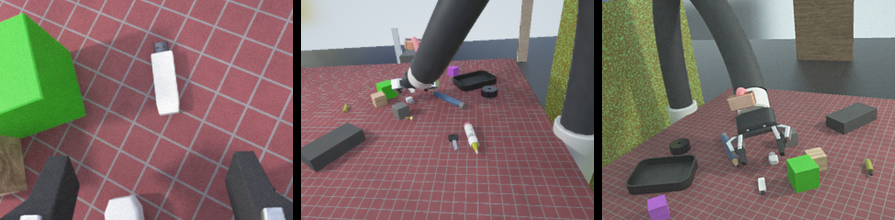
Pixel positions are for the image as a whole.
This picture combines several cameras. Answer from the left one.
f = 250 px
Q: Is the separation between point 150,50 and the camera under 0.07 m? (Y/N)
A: N
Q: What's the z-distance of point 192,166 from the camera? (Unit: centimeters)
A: 13.0 cm
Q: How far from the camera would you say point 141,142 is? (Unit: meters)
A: 0.139 m
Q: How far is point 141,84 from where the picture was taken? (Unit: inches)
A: 5.7 in
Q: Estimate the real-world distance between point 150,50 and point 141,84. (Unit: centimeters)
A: 2.1 cm
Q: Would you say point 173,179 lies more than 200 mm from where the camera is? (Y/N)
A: N
